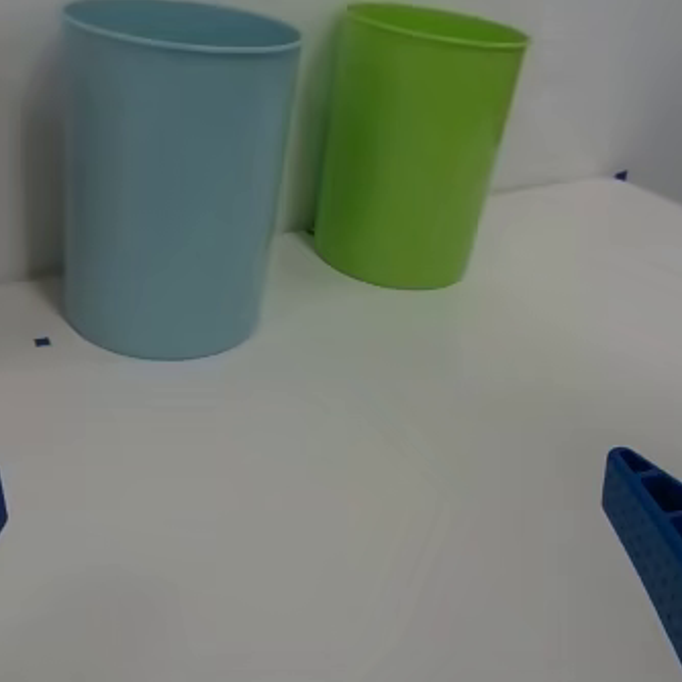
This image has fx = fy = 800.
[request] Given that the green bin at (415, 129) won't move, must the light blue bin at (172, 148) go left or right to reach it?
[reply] right
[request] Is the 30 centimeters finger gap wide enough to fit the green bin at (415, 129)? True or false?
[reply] true
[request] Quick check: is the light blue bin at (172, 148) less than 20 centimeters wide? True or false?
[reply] true
